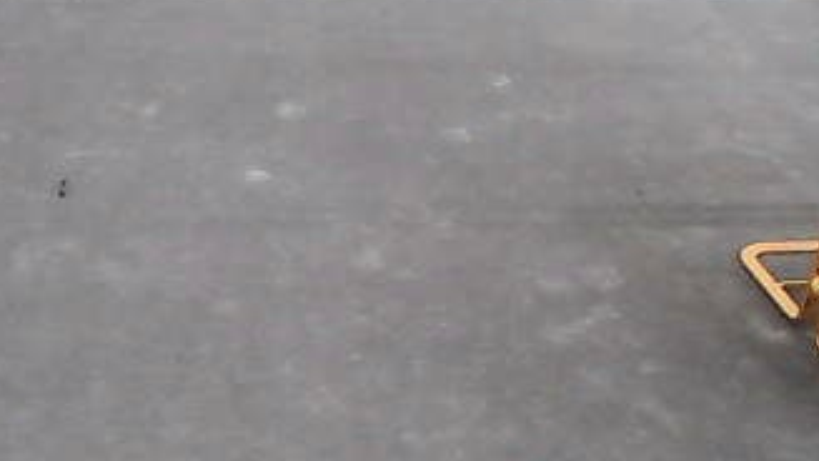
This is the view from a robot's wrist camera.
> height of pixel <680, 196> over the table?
It's 0.0 centimetres up.
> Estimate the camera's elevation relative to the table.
It's 20.6 centimetres up.
